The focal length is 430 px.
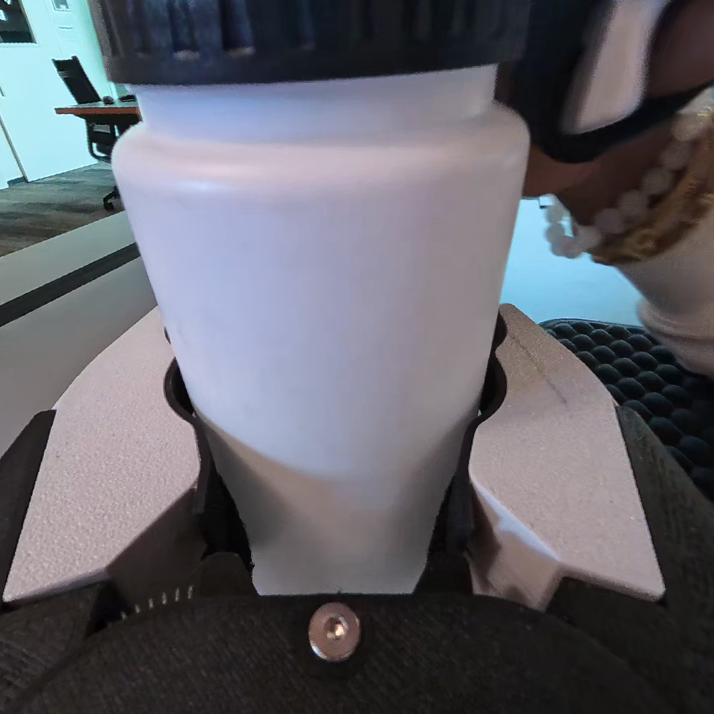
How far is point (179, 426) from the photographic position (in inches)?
3.19

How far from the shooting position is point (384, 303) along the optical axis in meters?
0.061

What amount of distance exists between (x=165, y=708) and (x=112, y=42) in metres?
0.076

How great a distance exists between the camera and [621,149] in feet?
0.490

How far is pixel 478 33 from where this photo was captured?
4.9 centimetres

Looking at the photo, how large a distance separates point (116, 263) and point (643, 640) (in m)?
0.581

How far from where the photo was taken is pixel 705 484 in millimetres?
210

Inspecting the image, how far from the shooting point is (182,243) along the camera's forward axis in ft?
0.192

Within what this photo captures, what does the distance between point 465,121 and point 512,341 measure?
6.2 cm

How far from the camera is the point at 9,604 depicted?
0.056 m

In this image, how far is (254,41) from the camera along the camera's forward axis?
44mm

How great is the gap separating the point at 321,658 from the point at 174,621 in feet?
0.057

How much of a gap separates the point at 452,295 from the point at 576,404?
0.042 metres

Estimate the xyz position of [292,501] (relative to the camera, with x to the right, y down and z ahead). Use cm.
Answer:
(-1.3, 2.8, 8.6)

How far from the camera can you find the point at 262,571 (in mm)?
105

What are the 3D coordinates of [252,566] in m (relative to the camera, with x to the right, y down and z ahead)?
(-0.025, 0.050, 0.106)

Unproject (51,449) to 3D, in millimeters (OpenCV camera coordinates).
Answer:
(-54, 16, 76)
